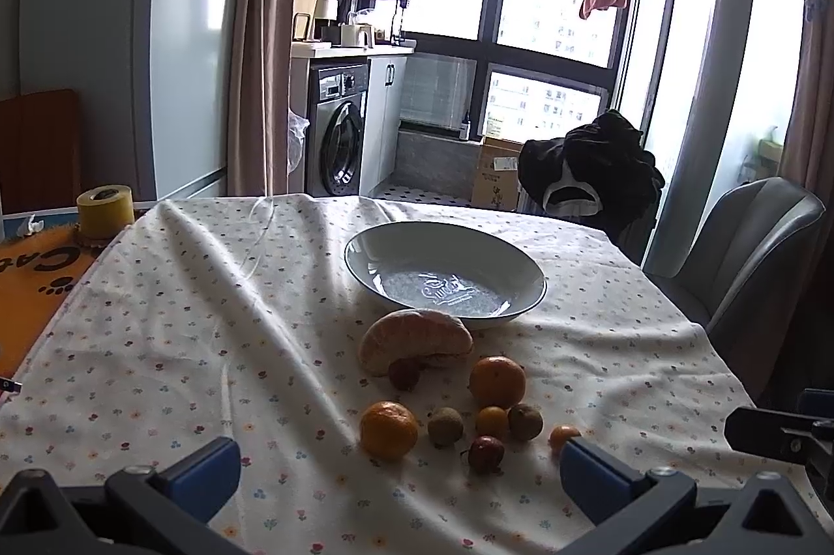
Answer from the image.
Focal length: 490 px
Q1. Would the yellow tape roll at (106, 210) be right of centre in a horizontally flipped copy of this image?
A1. yes

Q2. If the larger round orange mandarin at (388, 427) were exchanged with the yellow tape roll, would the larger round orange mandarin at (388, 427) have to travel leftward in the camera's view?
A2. yes

